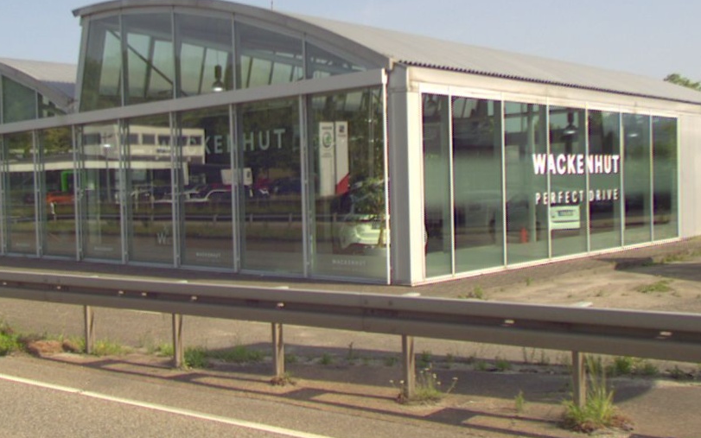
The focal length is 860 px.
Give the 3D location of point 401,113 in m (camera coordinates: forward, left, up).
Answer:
(15.83, -0.87, 1.85)

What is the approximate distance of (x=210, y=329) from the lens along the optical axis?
441 inches

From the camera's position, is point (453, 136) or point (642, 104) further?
point (642, 104)

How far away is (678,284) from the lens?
17.0m

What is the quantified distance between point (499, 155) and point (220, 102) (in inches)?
233

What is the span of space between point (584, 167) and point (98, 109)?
40.7 feet

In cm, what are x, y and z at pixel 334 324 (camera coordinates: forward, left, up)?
(699, 15, -82)

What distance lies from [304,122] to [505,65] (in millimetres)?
5795

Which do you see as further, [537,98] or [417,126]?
[537,98]

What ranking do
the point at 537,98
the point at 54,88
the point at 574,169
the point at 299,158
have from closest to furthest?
the point at 299,158
the point at 537,98
the point at 574,169
the point at 54,88

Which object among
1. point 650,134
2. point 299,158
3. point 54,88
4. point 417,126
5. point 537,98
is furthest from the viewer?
point 650,134

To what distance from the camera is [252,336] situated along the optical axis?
1078cm

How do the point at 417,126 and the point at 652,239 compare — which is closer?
the point at 417,126

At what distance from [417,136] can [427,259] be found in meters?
2.21

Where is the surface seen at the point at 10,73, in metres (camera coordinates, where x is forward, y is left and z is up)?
(23.81, 9.83, 4.13)

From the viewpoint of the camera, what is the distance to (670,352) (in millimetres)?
5674

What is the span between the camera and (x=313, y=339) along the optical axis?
10465 millimetres

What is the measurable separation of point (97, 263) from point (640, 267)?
42.8 ft

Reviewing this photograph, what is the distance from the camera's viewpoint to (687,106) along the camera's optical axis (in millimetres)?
26928

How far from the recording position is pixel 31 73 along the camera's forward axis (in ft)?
78.6

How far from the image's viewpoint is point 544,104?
20.1 m

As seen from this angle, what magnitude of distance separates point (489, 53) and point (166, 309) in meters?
16.2

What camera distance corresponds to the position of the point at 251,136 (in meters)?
18.5
